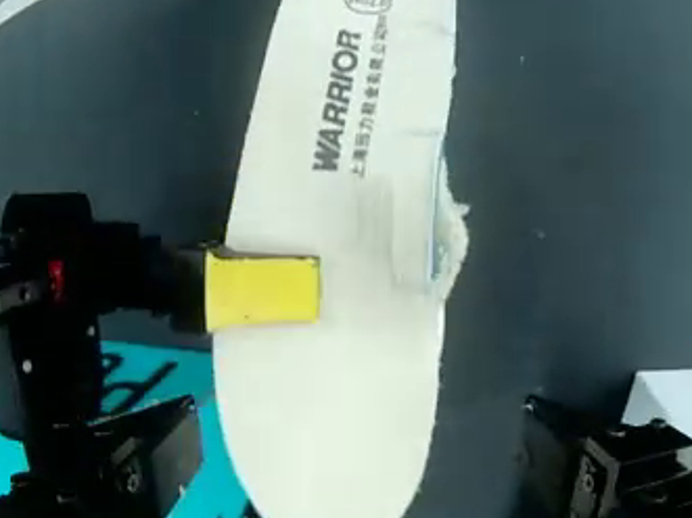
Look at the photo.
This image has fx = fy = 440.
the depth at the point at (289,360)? Roughly 15.5 cm.
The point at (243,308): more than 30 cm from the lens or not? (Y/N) N
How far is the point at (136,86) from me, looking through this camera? Estimated at 33.7 cm.
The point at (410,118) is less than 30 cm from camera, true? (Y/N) Y
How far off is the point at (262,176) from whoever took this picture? The camera is 14.8 cm from the point at (262,176).
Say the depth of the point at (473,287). 32.7 cm from the camera.
